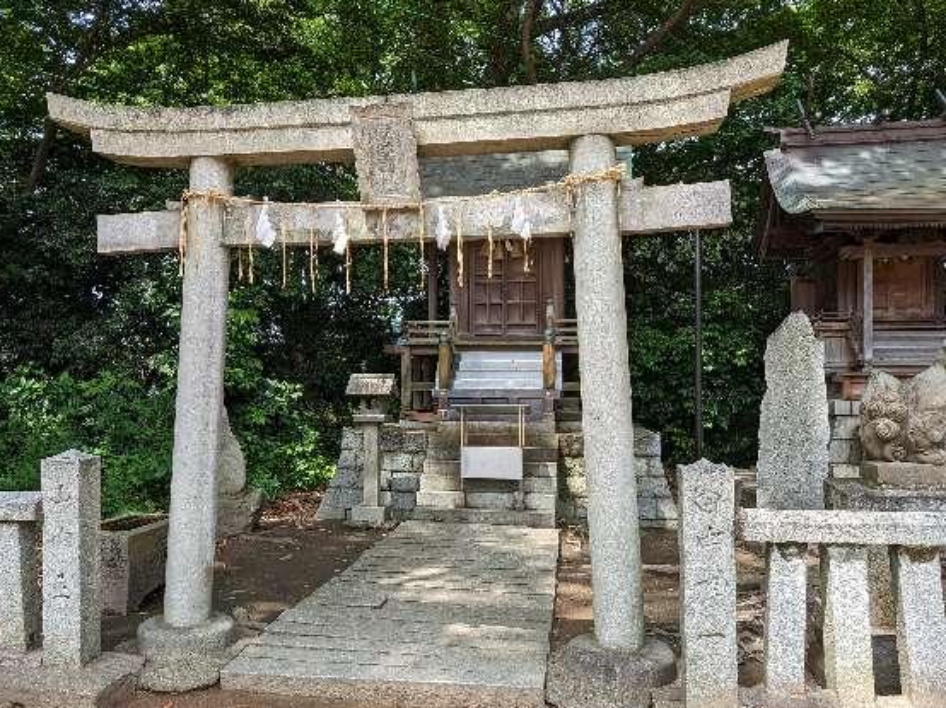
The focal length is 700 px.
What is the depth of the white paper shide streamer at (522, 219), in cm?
418.8
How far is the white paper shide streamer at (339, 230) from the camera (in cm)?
440.6
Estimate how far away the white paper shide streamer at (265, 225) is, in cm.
446.5
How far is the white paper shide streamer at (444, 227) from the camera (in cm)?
428.5
